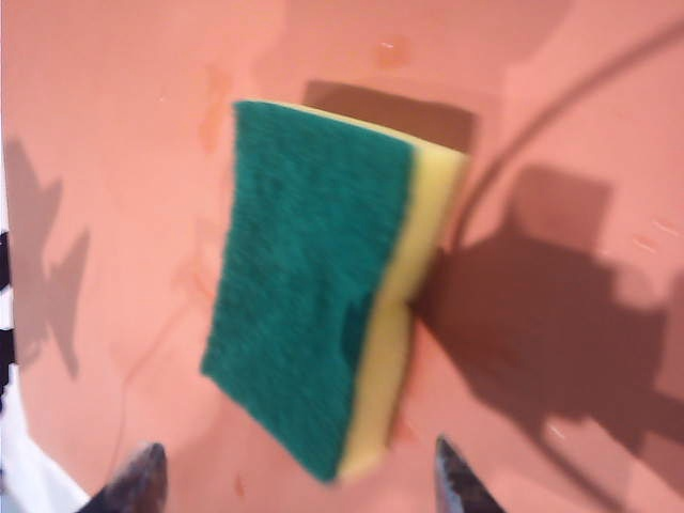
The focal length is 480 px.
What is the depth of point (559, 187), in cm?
12.3
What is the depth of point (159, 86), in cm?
23.2
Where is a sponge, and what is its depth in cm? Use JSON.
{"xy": [340, 202], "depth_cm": 13.2}
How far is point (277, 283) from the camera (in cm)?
15.2
